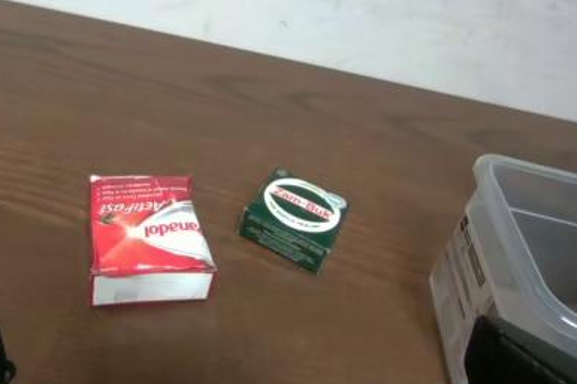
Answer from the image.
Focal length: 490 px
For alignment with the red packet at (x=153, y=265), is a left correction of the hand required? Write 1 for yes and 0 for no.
1
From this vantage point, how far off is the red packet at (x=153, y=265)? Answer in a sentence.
Its depth is about 26.7 cm.
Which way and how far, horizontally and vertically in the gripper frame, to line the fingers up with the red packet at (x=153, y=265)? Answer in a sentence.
Move 3.9 cm left and 9.2 cm down.
